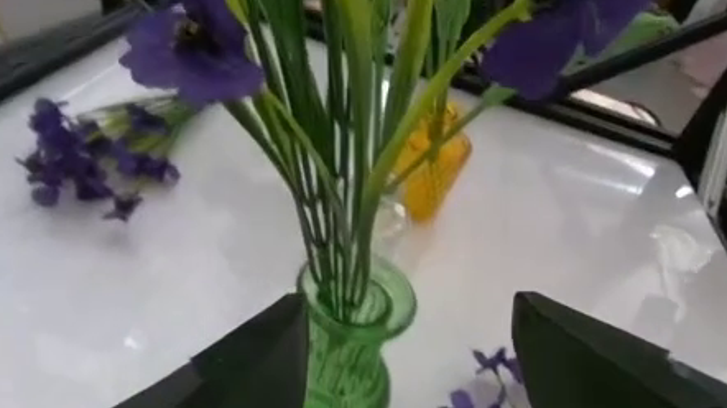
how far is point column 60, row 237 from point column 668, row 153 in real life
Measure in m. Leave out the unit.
0.745
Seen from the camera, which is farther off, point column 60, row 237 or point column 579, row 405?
point column 60, row 237
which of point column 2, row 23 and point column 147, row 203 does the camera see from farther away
point column 2, row 23
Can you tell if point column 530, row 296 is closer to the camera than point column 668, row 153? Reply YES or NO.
YES
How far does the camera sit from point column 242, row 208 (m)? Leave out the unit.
0.448
